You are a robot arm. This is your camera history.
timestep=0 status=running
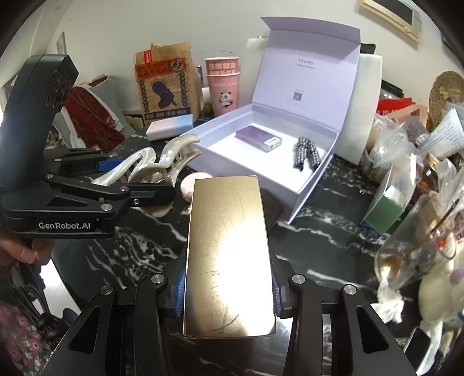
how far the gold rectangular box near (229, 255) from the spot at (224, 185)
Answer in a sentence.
The vector from the gold rectangular box near (229, 255) to the spot at (224, 185) has a length of 4.7 centimetres.
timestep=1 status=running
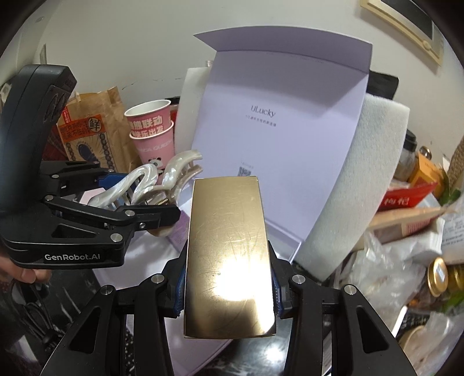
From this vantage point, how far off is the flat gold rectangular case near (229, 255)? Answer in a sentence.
The estimated depth of the flat gold rectangular case near (229, 255) from the camera is 9.1 centimetres.
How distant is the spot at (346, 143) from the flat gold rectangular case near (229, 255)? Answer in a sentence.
Measured point to point, the flat gold rectangular case near (229, 255) and the spot at (346, 143) are 16.5 centimetres apart.
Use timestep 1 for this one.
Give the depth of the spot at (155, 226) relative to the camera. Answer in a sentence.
The range from the camera to the spot at (155, 226) is 12.5 centimetres.
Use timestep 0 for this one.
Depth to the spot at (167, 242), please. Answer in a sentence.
The spot at (167, 242) appears at a camera distance of 22.1 centimetres.
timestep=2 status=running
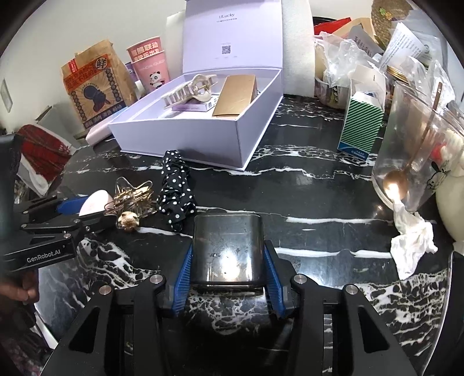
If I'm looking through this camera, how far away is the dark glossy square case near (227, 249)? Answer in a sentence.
The distance from the camera to the dark glossy square case near (227, 249) is 10.0 centimetres.
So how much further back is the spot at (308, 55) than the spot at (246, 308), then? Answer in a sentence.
The depth of the spot at (308, 55) exceeds that of the spot at (246, 308) by 11.1 centimetres.
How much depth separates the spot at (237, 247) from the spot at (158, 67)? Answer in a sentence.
In this image, the spot at (158, 67) is behind the spot at (237, 247) by roughly 21.5 centimetres.
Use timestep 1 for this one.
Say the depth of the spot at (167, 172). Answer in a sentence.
The spot at (167, 172) appears at a camera distance of 15.1 centimetres.
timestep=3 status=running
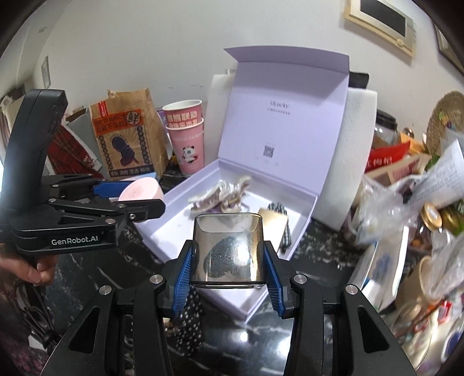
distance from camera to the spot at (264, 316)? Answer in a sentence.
The spot at (264, 316) is at a depth of 19.5 centimetres.
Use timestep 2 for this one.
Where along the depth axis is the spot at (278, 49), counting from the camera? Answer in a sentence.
The distance between the lens and the spot at (278, 49) is 23.1 centimetres.
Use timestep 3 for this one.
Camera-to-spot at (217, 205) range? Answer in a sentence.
The distance between the camera and the spot at (217, 205) comes out to 32.7 centimetres.
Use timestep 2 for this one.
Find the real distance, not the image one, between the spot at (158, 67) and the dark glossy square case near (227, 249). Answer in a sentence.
Measured in 3D, the distance from the spot at (158, 67) to the dark glossy square case near (227, 249) is 43.1 centimetres.
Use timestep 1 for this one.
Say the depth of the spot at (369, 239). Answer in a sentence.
The spot at (369, 239) has a depth from the camera of 13.1 centimetres.
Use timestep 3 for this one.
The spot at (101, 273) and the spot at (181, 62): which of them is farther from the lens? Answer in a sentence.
Out of the spot at (101, 273) and the spot at (181, 62), the one further from the camera is the spot at (181, 62).
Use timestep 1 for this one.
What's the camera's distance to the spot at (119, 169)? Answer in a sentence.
The picture puts the spot at (119, 169) at a depth of 32.3 centimetres.
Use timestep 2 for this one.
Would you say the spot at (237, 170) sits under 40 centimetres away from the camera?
yes
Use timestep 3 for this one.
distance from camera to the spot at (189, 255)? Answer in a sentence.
The estimated depth of the spot at (189, 255) from the camera is 10.1 centimetres.
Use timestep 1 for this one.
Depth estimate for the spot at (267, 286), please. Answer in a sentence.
The distance between the camera and the spot at (267, 286) comes out to 8.0 centimetres.
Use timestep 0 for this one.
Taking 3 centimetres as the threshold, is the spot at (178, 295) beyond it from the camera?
yes
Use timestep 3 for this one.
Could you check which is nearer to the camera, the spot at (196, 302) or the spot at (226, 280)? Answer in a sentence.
Weighing the spot at (196, 302) against the spot at (226, 280) for camera distance, the nearer is the spot at (226, 280).
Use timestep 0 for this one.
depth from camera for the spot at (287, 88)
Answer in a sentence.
The z-distance from the camera to the spot at (287, 88) is 33.0 centimetres.
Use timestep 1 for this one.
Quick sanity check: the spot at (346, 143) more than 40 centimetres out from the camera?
no
